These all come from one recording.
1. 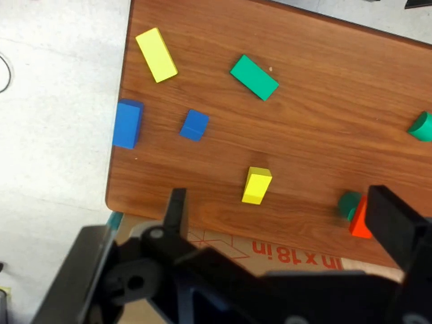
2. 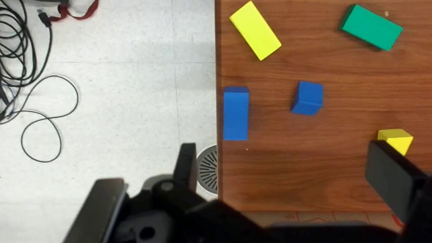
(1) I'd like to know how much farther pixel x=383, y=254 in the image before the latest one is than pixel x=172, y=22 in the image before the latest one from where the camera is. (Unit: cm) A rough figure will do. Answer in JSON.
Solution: {"estimate_cm": 12}
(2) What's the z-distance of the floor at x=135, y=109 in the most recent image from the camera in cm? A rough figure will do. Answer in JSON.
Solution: {"estimate_cm": 118}
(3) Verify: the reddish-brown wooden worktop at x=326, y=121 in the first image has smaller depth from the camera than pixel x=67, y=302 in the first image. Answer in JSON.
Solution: {"estimate": false}
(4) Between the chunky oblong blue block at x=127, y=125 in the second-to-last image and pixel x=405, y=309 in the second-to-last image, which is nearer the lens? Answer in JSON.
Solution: {"estimate": "pixel x=405, y=309 in the second-to-last image"}
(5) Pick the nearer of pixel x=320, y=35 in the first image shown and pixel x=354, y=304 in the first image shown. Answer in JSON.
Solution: {"estimate": "pixel x=354, y=304 in the first image shown"}
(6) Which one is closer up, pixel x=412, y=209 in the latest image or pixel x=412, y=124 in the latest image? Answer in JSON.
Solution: {"estimate": "pixel x=412, y=209 in the latest image"}
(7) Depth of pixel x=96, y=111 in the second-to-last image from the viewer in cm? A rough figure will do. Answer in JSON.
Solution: {"estimate_cm": 120}
